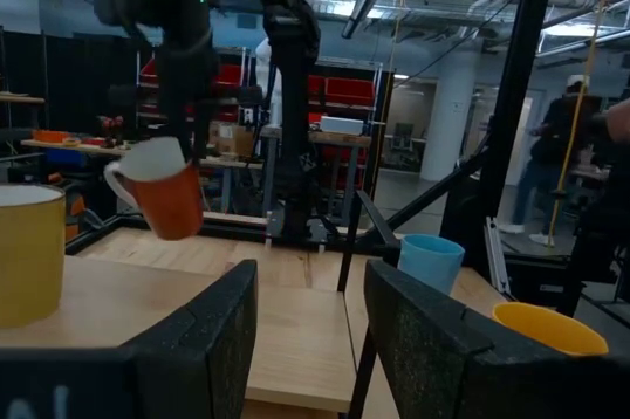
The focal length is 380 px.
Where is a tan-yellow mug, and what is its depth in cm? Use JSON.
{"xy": [7, 253], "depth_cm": 31.8}
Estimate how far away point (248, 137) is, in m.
3.293
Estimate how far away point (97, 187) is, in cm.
303.4
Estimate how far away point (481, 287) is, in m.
0.685
